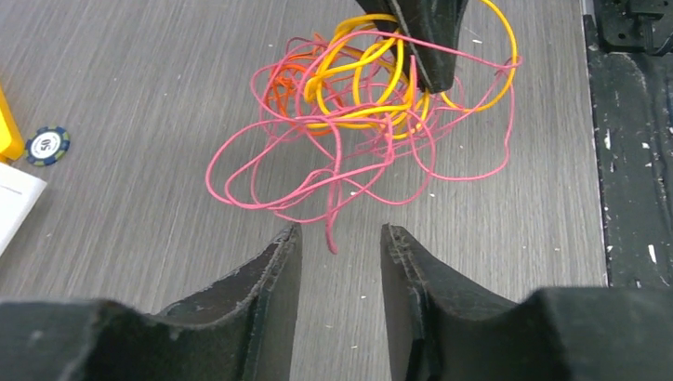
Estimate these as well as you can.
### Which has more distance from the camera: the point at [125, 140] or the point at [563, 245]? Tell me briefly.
The point at [125, 140] is further away.

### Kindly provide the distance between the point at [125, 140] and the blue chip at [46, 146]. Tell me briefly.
Estimated: 7.2 centimetres.

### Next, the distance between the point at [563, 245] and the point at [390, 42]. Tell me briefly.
It comes to 22.6 centimetres.

